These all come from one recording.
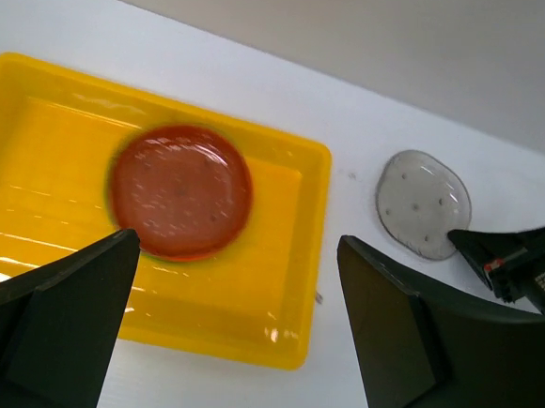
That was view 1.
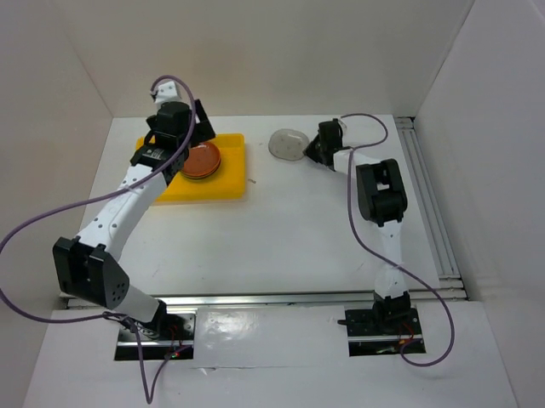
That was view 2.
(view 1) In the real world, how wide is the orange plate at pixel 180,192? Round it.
Approx. 14 centimeters.
